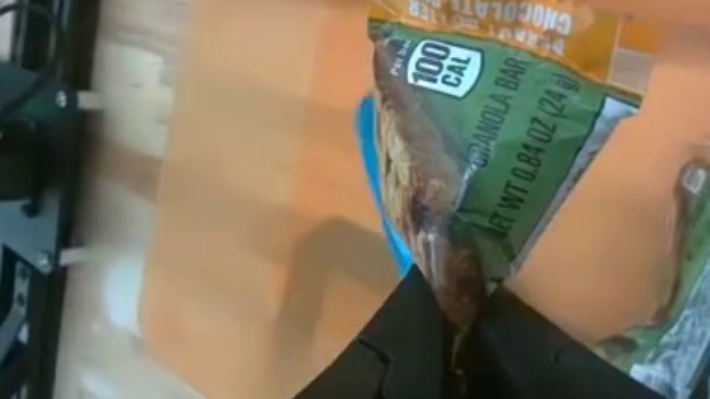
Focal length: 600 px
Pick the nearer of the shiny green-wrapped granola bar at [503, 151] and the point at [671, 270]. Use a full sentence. Between the point at [671, 270] and the shiny green-wrapped granola bar at [503, 151], the nearer to the camera turns out to be the shiny green-wrapped granola bar at [503, 151].
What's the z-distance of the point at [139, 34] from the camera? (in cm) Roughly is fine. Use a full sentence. The camera sees the point at [139, 34] at a depth of 37 cm.
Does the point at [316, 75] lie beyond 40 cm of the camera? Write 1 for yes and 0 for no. 0
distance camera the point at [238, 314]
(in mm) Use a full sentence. The point at [238, 314] appears at a camera distance of 329 mm.
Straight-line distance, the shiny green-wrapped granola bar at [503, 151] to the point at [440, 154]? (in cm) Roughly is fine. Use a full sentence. The direct distance between the shiny green-wrapped granola bar at [503, 151] and the point at [440, 154] works out to 1 cm.
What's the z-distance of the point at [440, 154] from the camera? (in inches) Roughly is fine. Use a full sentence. The camera sees the point at [440, 154] at a depth of 4 in.
